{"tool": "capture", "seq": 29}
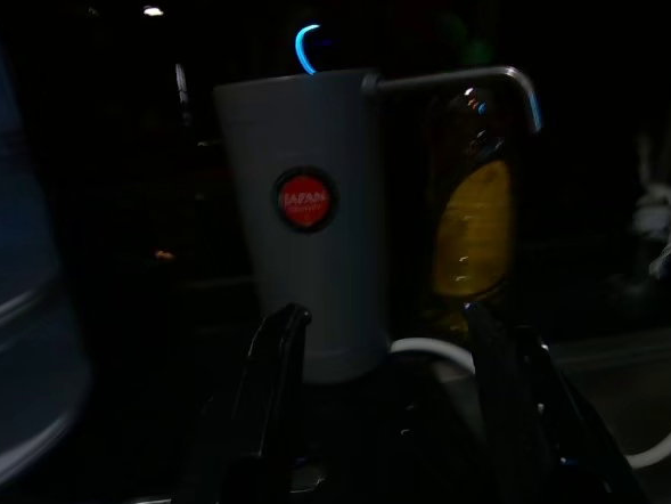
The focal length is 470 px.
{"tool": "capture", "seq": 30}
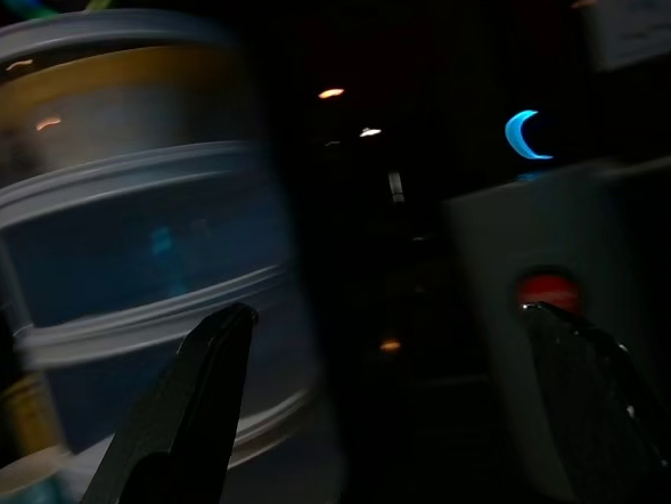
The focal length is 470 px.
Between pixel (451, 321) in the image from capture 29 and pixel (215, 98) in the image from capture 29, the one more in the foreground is pixel (215, 98) in the image from capture 29.
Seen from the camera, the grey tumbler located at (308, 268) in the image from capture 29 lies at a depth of 34 cm.
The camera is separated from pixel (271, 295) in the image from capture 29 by 37 cm.
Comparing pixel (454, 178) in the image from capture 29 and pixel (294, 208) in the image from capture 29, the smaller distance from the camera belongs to pixel (294, 208) in the image from capture 29.
